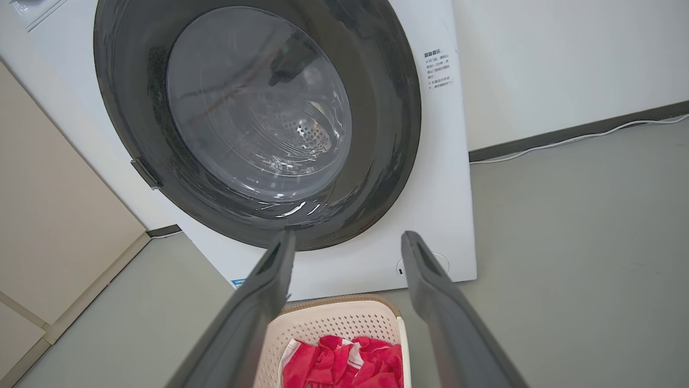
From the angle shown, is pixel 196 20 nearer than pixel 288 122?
Yes

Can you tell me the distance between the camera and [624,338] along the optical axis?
44.6 cm

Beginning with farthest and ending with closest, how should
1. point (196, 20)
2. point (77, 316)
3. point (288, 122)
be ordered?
point (77, 316) > point (288, 122) > point (196, 20)

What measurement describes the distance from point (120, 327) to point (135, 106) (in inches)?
39.40

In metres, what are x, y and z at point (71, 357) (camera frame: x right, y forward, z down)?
(-1.053, 0.961, 0.545)

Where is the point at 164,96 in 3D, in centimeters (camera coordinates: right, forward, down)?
(-30.9, 44.6, -20.5)

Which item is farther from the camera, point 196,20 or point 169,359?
point 169,359

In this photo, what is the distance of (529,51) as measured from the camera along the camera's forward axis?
857 millimetres

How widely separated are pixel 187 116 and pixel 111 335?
1.020 meters

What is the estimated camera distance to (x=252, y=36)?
38.7 centimetres

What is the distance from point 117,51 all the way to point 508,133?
1.186m

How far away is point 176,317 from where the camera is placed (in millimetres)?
948

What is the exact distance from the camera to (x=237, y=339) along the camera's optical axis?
0.210 feet

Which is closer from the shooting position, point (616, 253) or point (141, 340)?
point (616, 253)

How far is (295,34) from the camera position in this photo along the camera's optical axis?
37.6 centimetres

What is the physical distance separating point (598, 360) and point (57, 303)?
1.919 m

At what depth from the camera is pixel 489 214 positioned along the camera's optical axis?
0.818 meters

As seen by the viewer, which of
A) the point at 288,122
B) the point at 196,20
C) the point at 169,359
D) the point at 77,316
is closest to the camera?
the point at 196,20

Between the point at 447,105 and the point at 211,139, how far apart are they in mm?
430

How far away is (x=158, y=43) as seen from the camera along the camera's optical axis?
390 millimetres

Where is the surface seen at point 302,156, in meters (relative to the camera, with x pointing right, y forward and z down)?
(-0.083, 0.516, -0.115)

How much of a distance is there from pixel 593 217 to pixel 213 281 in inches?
49.13

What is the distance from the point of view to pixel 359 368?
491 millimetres
